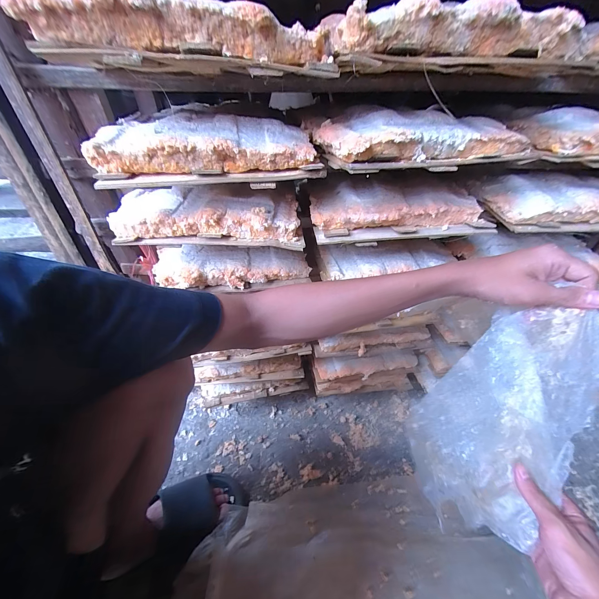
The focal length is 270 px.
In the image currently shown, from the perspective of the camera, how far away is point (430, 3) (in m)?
0.194

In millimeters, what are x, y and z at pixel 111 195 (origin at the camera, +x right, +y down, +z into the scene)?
(-251, -139, 355)

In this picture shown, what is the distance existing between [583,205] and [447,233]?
0.170 metres

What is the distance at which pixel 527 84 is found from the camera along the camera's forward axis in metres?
0.309

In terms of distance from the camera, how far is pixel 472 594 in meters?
0.410

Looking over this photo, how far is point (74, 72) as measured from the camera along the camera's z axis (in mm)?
263

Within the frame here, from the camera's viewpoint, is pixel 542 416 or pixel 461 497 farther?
pixel 461 497

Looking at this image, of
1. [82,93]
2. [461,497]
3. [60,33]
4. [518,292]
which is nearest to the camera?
[60,33]

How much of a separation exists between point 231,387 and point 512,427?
1.561ft

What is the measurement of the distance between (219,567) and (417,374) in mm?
515

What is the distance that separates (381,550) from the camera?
44.4 centimetres

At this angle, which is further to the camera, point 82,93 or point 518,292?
point 82,93

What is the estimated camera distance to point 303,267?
412mm

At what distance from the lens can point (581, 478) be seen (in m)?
0.561

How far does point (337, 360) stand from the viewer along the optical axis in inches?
21.42

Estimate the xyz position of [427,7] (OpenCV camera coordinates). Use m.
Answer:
(0.094, -0.215, 0.195)

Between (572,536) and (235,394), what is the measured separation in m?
0.511

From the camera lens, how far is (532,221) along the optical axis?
0.343 meters

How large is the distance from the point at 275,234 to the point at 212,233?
73mm

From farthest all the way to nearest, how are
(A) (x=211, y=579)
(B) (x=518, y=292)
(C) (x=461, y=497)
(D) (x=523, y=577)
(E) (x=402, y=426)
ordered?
(E) (x=402, y=426), (D) (x=523, y=577), (A) (x=211, y=579), (C) (x=461, y=497), (B) (x=518, y=292)

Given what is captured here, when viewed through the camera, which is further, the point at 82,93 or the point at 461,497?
the point at 461,497

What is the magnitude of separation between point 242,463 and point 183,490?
121 mm

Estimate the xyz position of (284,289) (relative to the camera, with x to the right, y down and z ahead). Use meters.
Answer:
(-0.017, -0.011, 0.293)
